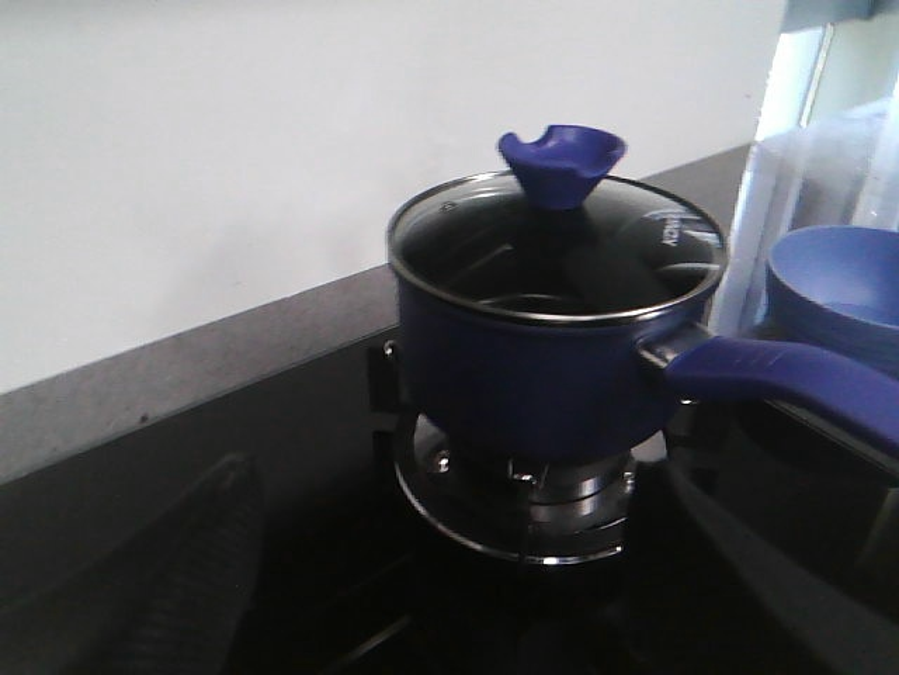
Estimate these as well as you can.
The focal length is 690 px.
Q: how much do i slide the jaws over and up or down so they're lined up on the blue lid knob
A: right by 5.1 centimeters, up by 2.4 centimeters
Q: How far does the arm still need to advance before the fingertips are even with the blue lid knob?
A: 20.5 centimeters
